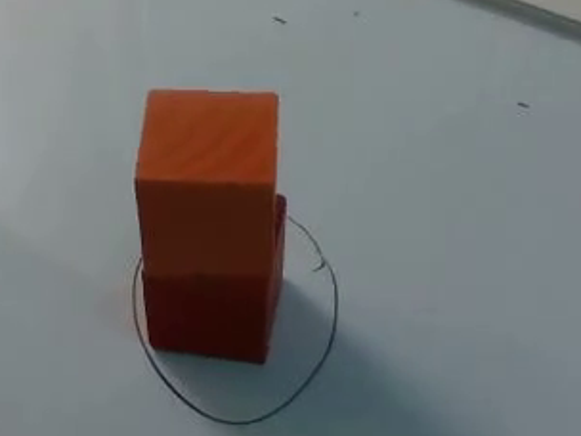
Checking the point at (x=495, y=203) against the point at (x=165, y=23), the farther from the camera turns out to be the point at (x=165, y=23).
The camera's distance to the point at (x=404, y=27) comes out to 650 mm.
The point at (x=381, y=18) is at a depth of 657 mm.
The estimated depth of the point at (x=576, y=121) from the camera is 598 mm.
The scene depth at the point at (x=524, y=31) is 651 mm.
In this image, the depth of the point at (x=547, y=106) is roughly 606 mm.
